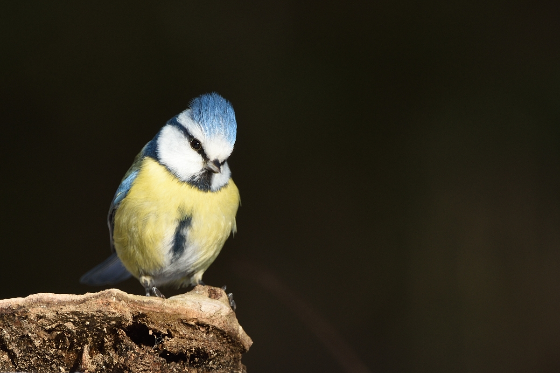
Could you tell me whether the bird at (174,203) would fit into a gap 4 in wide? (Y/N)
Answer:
Y
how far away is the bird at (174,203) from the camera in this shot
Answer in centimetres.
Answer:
31.5
